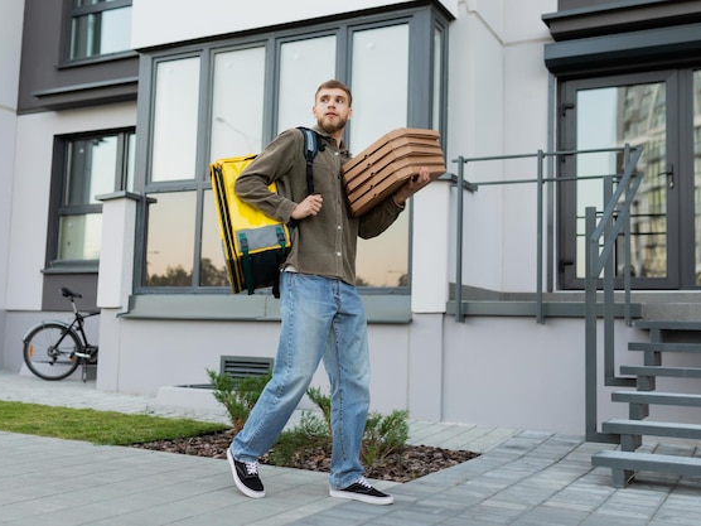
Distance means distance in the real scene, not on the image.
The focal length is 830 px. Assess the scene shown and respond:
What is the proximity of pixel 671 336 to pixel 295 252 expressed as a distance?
3392 millimetres

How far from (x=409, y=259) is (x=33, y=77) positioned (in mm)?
6969

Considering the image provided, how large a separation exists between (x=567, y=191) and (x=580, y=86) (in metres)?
1.03

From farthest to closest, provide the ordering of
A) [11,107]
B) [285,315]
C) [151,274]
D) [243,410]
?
[11,107] → [151,274] → [243,410] → [285,315]

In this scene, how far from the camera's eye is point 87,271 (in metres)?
10.6

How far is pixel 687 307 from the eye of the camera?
5810 millimetres

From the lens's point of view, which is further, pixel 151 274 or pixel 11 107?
pixel 11 107

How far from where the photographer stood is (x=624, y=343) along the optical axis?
6.04 meters

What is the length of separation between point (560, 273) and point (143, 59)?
485 cm

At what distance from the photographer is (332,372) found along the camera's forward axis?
12.9 ft

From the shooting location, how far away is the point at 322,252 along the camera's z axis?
3.83 meters

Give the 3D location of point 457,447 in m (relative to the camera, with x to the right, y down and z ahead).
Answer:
(0.71, 1.23, 5.52)

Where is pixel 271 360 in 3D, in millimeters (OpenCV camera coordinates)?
(-715, 880, 7477)

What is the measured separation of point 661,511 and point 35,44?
10.5m

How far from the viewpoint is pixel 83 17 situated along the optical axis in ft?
37.2

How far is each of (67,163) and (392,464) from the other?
825 centimetres

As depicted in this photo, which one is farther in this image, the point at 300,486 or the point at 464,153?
the point at 464,153

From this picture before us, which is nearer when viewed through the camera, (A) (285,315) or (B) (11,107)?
(A) (285,315)

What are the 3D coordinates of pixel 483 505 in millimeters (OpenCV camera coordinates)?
(612, 1115, 3814)

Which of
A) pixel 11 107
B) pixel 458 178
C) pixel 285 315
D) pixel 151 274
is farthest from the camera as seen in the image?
pixel 11 107

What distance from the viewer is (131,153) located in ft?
36.4

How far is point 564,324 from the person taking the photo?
627 cm

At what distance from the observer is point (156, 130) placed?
860cm
